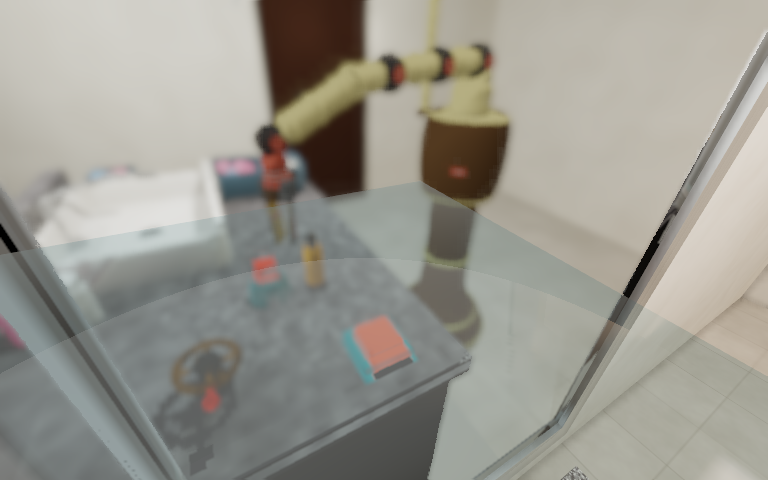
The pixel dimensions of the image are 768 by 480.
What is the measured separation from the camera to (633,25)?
0.901 feet

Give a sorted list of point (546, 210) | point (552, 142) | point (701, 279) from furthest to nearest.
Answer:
1. point (701, 279)
2. point (546, 210)
3. point (552, 142)

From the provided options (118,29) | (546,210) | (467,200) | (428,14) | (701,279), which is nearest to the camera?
(118,29)

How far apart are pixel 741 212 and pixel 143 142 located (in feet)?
5.100

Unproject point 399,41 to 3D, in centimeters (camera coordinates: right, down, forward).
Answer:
(0.9, -11.4, 18.1)

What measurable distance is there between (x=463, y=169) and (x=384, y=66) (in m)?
0.105

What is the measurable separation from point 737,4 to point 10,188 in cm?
62.5

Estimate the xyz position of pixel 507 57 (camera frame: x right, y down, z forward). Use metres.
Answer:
(0.088, -0.130, 0.224)

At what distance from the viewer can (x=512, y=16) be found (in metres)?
0.211

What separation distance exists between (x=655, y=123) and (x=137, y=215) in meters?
0.513

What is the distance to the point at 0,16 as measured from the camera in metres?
0.110

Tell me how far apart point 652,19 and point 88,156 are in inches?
16.95

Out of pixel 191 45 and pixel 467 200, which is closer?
pixel 191 45

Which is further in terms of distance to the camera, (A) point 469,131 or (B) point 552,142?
(B) point 552,142

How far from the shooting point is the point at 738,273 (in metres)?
1.669

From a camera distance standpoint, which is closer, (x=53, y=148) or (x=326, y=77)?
(x=53, y=148)

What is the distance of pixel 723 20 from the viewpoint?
1.126 feet

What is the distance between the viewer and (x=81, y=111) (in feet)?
0.428

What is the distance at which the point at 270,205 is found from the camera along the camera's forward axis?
7.44 inches

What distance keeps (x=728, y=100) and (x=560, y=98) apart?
0.390m

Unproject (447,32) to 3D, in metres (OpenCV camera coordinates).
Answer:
(0.039, -0.127, 0.193)

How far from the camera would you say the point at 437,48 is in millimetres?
195

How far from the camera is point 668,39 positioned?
0.309 m
